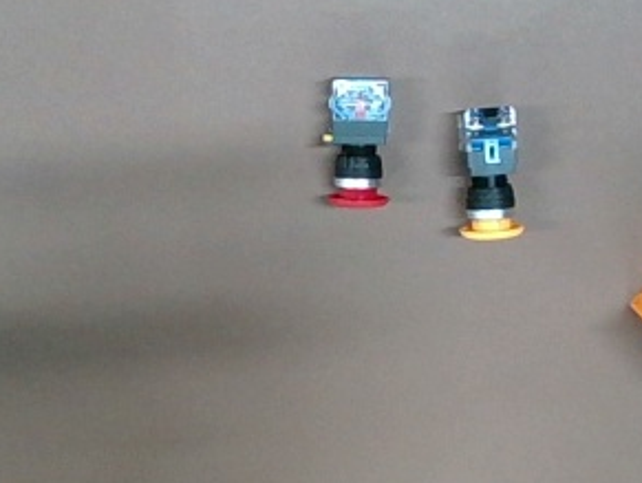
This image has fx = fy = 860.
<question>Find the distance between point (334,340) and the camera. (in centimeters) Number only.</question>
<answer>56.1</answer>
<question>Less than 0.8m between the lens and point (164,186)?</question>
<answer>Yes</answer>
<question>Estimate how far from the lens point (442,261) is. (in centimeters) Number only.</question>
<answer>54.5</answer>
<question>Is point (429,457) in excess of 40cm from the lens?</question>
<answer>Yes</answer>
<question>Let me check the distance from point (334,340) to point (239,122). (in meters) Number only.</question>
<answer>0.154</answer>
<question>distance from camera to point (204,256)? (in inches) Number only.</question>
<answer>21.6</answer>
